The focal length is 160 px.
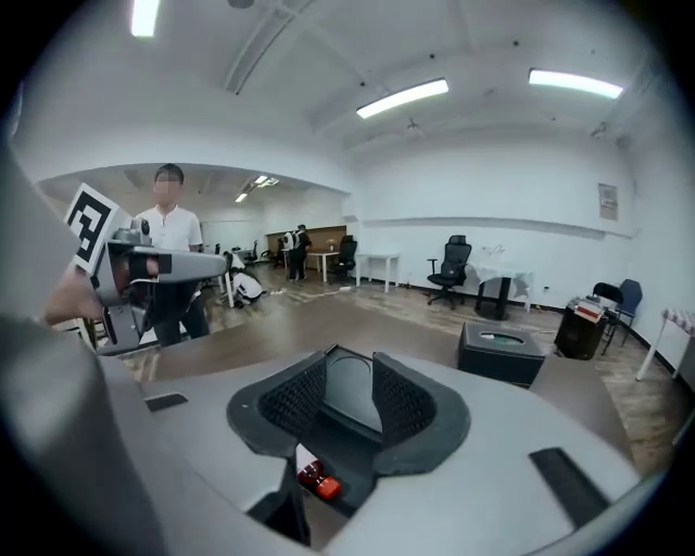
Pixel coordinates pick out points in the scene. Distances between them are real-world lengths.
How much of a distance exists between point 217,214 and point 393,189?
7517 mm

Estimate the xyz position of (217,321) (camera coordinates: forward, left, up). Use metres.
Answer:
(2.258, 2.186, -0.786)

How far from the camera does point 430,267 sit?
3.396 m

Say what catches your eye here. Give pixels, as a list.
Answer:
- tissue box (500, 350)
- bottle (315, 481)

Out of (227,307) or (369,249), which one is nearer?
(227,307)

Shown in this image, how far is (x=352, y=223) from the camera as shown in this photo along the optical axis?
4331 millimetres

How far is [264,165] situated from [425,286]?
12.780ft

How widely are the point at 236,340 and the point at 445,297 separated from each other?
11.074 ft

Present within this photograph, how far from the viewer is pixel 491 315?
2196 millimetres

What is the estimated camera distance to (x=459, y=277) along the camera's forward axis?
2646mm

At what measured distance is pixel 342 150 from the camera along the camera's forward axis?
3461 millimetres

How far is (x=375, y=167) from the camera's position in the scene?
3.632 meters

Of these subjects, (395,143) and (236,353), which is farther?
(395,143)

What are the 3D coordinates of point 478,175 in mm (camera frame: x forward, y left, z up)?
(2319, -2391, 1845)

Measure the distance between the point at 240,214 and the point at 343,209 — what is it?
223.61 inches

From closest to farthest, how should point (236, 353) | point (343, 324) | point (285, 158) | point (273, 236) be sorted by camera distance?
point (236, 353) < point (343, 324) < point (285, 158) < point (273, 236)

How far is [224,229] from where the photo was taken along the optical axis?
20.941ft

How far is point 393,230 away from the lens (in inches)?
148.24
